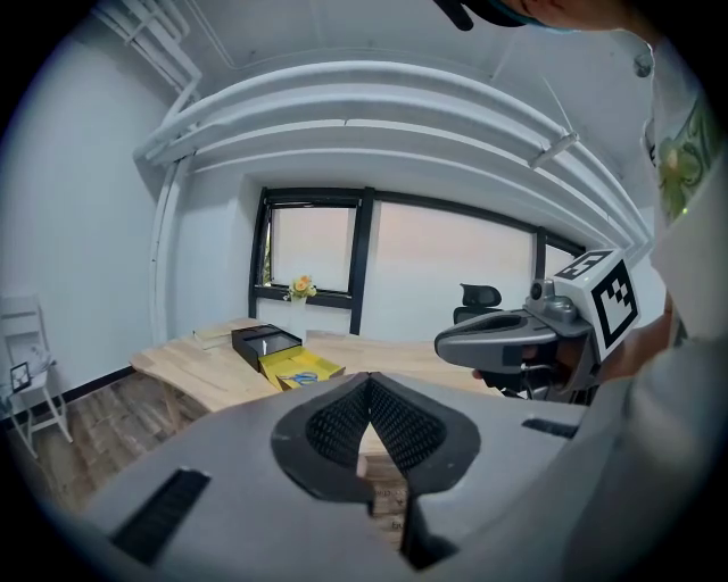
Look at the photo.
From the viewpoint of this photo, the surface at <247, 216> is 45.5 in away.
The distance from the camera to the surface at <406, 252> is 52.4 in.
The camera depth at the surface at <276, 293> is 53.5 in.
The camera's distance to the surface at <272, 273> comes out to 57.7 in.
